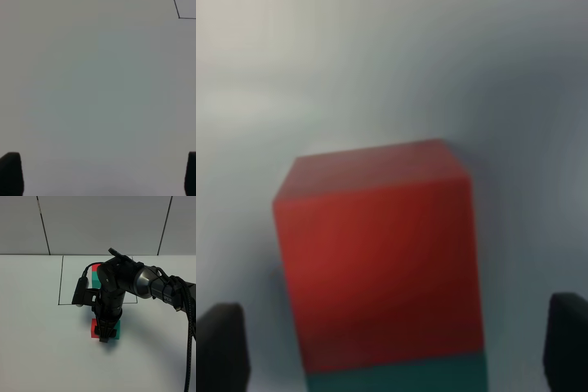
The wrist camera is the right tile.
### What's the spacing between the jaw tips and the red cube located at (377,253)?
1.0 inches away.

